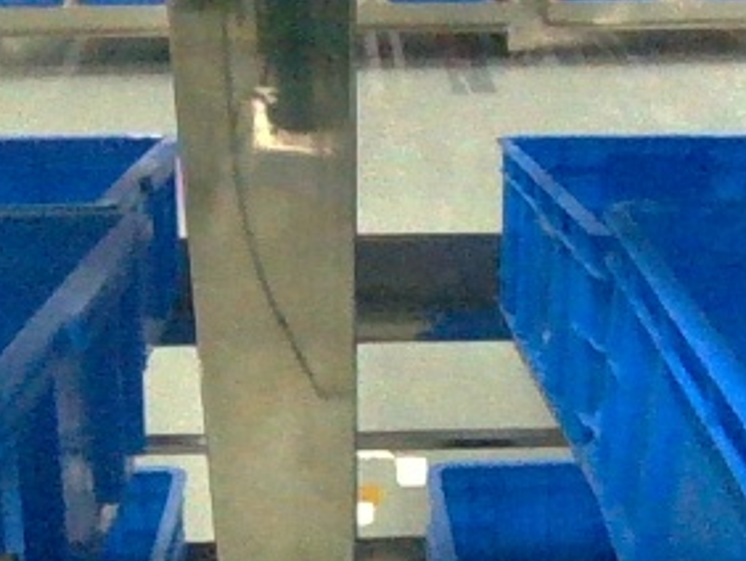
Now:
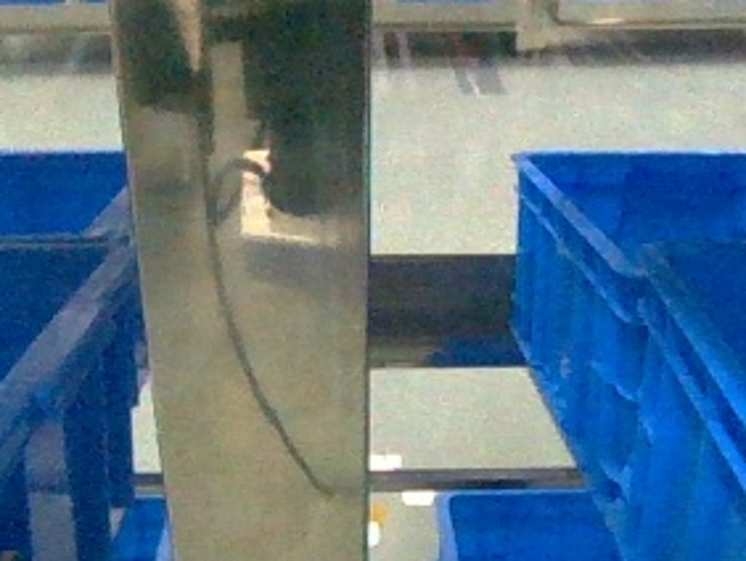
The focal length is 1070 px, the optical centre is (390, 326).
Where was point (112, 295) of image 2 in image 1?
[125, 255]
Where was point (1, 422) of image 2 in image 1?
[34, 346]
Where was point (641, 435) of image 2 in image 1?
[609, 379]
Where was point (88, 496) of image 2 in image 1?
[105, 432]
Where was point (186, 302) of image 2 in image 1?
[213, 177]
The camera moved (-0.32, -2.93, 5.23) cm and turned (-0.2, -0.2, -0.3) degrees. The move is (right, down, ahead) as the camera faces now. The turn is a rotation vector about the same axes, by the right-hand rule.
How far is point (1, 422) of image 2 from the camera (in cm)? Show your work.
Match in image 1: (34, 346)
Lens distortion: small
Corrected for the turn = (34, 346) rotated by (0.2, 0.2, 0.3) degrees = (38, 340)
Disparity in y = 340 - 422 = -82 px
Pixels from centre = 340 - 326 = 14 px
Depth = (focal length * move down - pixels from centre * move ahead) / disparity = (1070 * (-2.93) - 14 * 5.23) / (-82) = (-3135.1 - 73.22) / (-82) = -3208.32 / (-82) = 39.1 cm
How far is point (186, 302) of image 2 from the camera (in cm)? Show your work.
Match in image 1: (213, 177)
Lens distortion: small
Corrected for the turn = (213, 177) rotated by (0.2, 0.2, 0.3) degrees = (218, 172)
Disparity in y = 172 - 302 = -130 px
Pixels from centre = 172 - 326 = -154 px
Depth = (focal length * move down - pixels from centre * move ahead) / disparity = (1070 * (-2.93) - (-154) * 5.23) / (-130) = (-3135.1 - (-805.42)) / (-130) = -2329.68 / (-130) = 17.9 cm
